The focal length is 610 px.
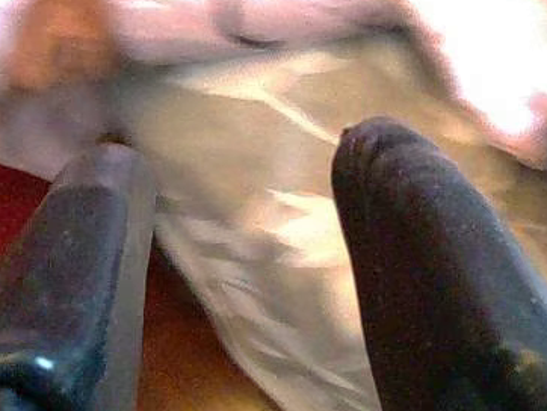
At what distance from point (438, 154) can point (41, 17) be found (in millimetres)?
235

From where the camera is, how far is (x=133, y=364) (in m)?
0.066

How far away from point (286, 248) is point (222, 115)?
2.63 inches

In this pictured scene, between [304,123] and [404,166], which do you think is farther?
[304,123]

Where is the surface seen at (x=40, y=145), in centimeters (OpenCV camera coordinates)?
(-13.4, -3.4, 33.7)

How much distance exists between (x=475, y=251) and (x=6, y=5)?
26.7cm

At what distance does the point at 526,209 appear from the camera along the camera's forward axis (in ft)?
0.705

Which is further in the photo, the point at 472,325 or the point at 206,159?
the point at 206,159

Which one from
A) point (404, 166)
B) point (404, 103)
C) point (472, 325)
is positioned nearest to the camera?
point (472, 325)

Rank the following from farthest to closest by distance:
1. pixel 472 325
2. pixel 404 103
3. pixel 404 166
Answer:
1. pixel 404 103
2. pixel 404 166
3. pixel 472 325

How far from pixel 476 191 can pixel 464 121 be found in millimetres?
160

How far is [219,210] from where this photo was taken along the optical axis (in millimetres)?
282

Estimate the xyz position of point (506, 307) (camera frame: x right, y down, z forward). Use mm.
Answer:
(23, 10, 60)

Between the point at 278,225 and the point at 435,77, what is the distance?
0.088 meters

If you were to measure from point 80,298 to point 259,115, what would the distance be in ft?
0.705

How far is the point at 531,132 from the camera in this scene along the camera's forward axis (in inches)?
8.15

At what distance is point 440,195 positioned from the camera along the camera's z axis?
7.2 cm

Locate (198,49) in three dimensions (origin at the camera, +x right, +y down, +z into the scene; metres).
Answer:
(-0.034, -0.068, 0.264)

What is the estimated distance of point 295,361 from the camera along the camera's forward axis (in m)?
0.319

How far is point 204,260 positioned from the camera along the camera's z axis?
0.317 m

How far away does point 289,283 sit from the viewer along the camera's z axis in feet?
0.876

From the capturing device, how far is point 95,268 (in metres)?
0.061

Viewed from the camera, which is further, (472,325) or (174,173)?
(174,173)
